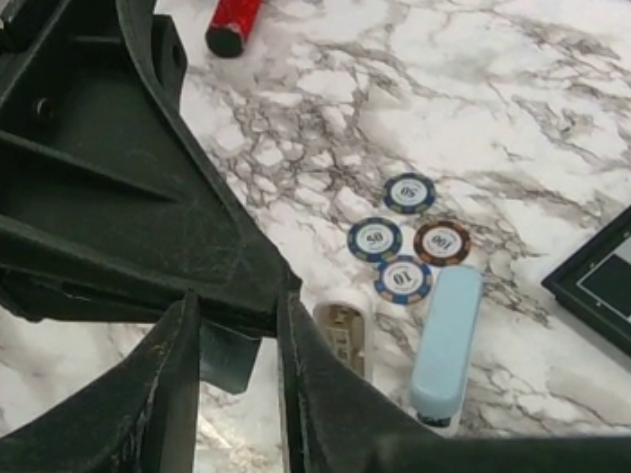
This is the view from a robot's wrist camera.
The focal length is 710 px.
(1) Okay, the surface at (266, 193) versus the surface at (301, 389): which one's closer to the camera? Reply in plain English.
Solution: The surface at (301, 389) sits closer.
(2) How big is the depth gap between the surface at (426, 81) and the surface at (604, 454)? Give it in mm. Reply in plain English.
Solution: The gap is 586 millimeters.
(3) How far back from the lens is the surface at (265, 207)? Give it in mm. Reply in plain English.
Solution: Maybe 551 millimeters.
(4) distance the surface at (426, 81) and the surface at (265, 207)
Give it in mm. Reply in plain English.
Solution: It's about 190 millimeters.
(5) In the actual world, the surface at (604, 454) is how far from the surface at (301, 389)? Give it in mm. Reply in plain English.
Solution: Best guess: 65 millimeters.
(6) What depth does the camera see the surface at (477, 265) at? Give it in mm. Reply in plain English.
Solution: The camera is 495 millimeters from the surface at (477, 265).
(7) Checking: how far is the surface at (529, 96) from my camera right now? Give it in mm. Reply in plain English.
Solution: Approximately 595 millimeters.
(8) Estimate how far the surface at (477, 265) lies from the surface at (529, 96) in the physical scene. Give it in mm. Reply in plain English.
Solution: Somewhere around 181 millimeters.
